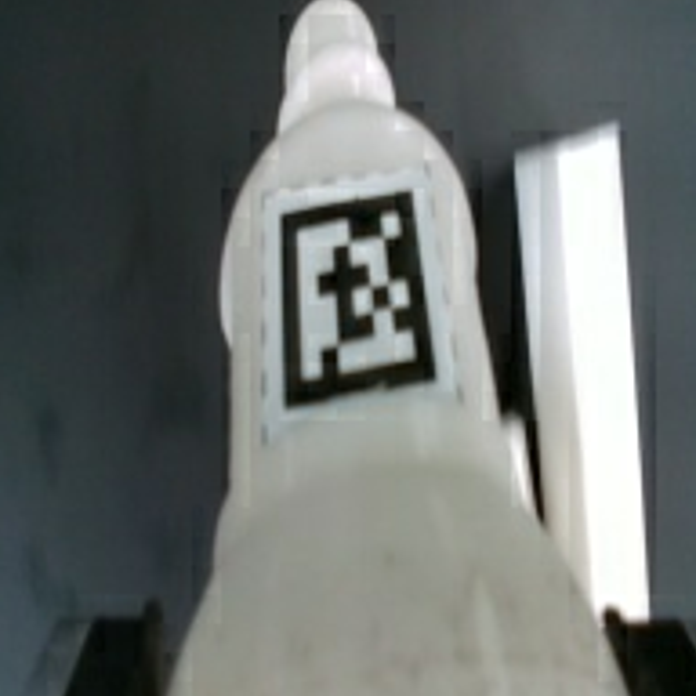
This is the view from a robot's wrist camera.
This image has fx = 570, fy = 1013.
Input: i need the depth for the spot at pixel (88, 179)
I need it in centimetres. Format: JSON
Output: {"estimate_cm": 18.3}
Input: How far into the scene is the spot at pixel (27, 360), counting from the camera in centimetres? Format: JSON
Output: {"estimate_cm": 18.3}
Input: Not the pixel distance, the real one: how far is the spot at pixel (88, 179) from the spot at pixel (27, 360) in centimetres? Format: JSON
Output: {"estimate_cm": 3.8}
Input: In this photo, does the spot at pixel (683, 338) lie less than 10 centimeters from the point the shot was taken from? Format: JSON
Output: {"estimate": false}
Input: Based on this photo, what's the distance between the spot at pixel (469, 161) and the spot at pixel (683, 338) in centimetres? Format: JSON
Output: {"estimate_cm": 9.3}
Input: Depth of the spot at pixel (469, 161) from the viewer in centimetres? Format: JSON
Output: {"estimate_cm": 20.3}
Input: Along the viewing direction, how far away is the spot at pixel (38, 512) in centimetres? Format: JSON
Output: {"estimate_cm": 18.6}
